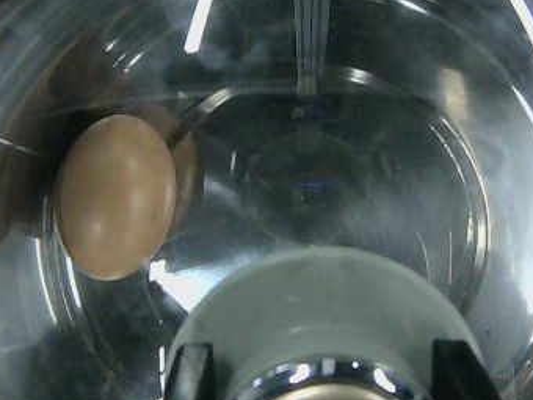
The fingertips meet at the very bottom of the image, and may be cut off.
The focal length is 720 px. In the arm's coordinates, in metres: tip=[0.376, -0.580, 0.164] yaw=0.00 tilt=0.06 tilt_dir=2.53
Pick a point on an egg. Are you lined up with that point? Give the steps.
Egg: at (115, 196)
Going straight down, the gripper lands at: (321, 386)
Offset right in the picture ~ -0.067 m
Offset up in the picture ~ 0.029 m
Picture right, in the arm's axes = (cos(yaw), sin(yaw)) = (cos(0.00), sin(0.00)) = (1.000, 0.000)
Picture up, in the arm's axes = (-sin(yaw), cos(yaw)) = (0.000, 1.000)
Move = offset right * picture right + offset up * picture up = -0.067 * (1.000, 0.000) + 0.029 * (0.000, 1.000) = (-0.067, 0.029) m
New position = tip + move = (0.376, -0.580) + (-0.067, 0.029) = (0.309, -0.551) m
Length of the move = sqrt((-0.067)**2 + 0.029**2) = 0.073 m
Lined up (within 0.02 m)? 0.073 >= 0.02, so no
